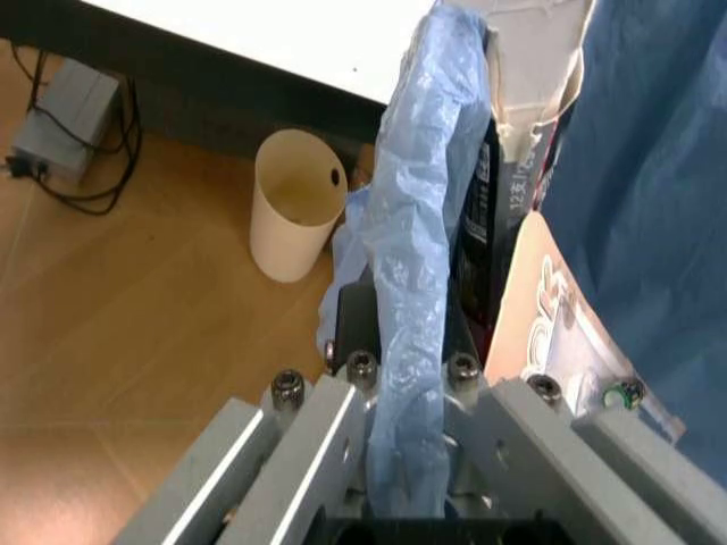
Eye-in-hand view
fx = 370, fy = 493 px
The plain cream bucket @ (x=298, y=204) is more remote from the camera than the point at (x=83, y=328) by 25 cm.
